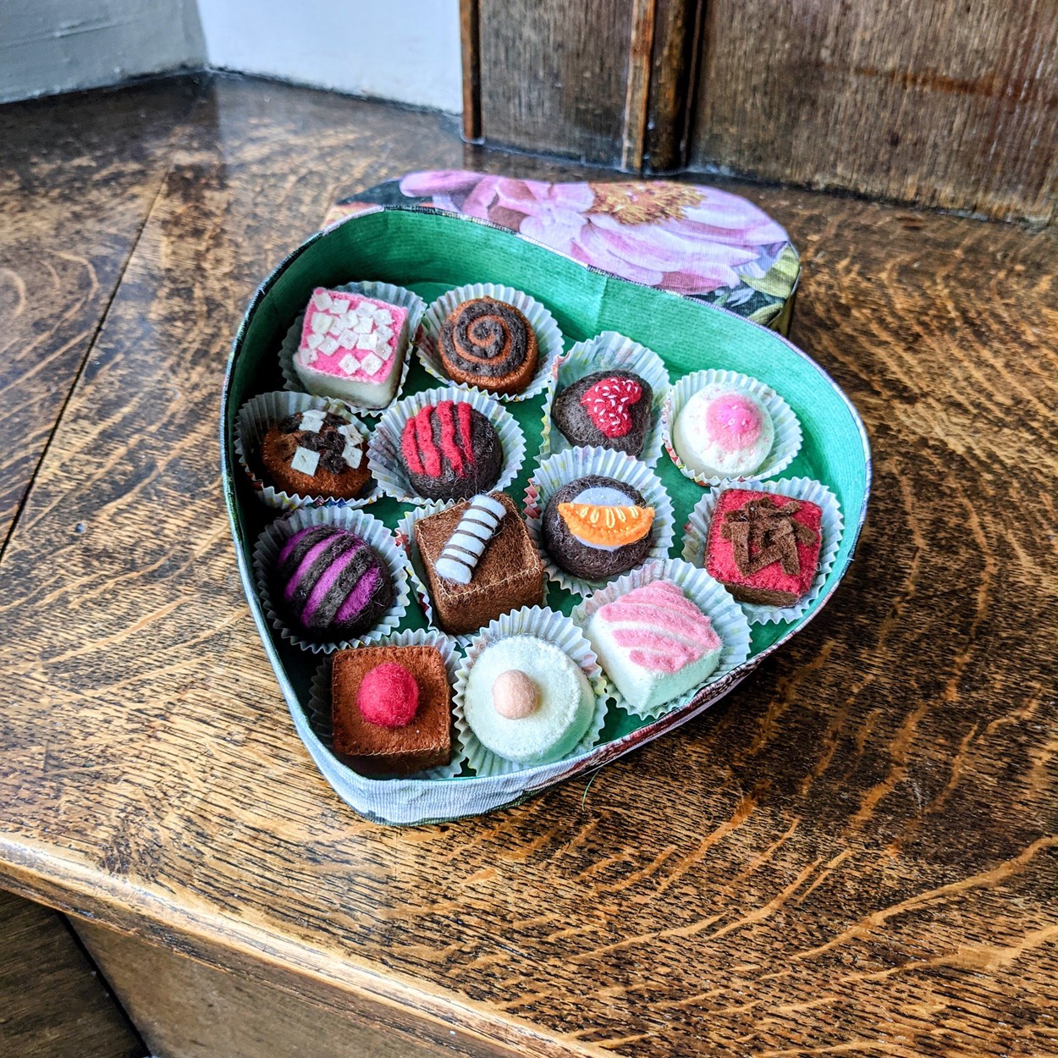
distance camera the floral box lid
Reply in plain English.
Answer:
About 0.446 m from the camera.
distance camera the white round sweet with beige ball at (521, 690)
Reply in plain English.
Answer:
About 0.359 m from the camera.
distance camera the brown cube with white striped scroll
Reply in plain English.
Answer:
About 0.380 m from the camera.
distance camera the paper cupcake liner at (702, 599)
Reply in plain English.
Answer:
About 0.395 m from the camera.
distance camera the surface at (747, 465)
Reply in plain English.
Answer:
About 0.417 m from the camera.
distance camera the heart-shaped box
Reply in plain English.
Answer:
About 0.446 m from the camera.
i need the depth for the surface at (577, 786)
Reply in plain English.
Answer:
Estimated at 0.366 m.
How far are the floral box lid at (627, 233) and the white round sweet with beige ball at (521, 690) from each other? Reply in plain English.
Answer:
Somewhere around 0.160 m.
